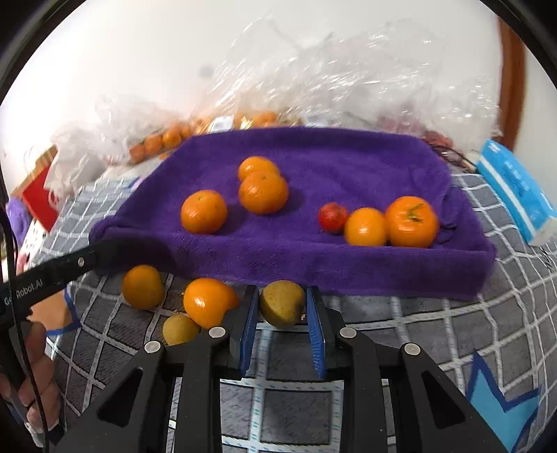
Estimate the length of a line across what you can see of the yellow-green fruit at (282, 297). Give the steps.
Actual size ≈ 2.6 cm
Opposite edges: (282, 280), (282, 328)
Size in pixels = 328 - 280 = 48 px
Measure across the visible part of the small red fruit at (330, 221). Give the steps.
Actual size ≈ 2.3 cm
Opposite edges: (327, 232), (337, 203)
Size in pixels = √((337 - 327)² + (232 - 203)²) = 31 px
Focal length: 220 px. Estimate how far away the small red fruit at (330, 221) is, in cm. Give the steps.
Distance = focal length · actual size / size in pixels = 220 · 2.3 / 31 = 16.3 cm
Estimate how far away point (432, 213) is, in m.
0.13
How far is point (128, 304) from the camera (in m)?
0.14
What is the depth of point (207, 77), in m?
0.34
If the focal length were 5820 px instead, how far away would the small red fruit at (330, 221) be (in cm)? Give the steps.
Distance = focal length · actual size / size in pixels = 5820 · 2.3 / 31 = 431.8 cm
